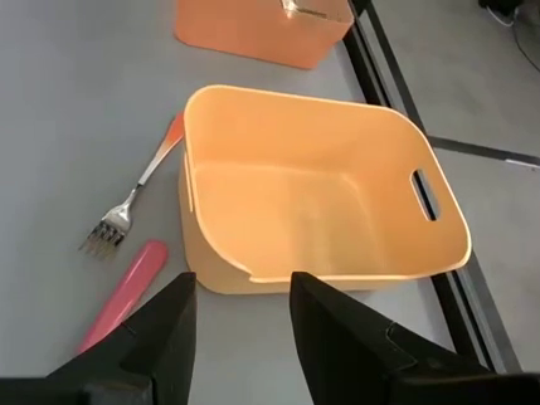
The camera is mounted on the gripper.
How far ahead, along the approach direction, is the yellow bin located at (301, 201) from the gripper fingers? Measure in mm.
254 millimeters
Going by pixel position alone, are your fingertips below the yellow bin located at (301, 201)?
yes
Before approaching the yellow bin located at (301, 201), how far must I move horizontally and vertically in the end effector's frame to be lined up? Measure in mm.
right: 64 millimeters, down: 52 millimeters
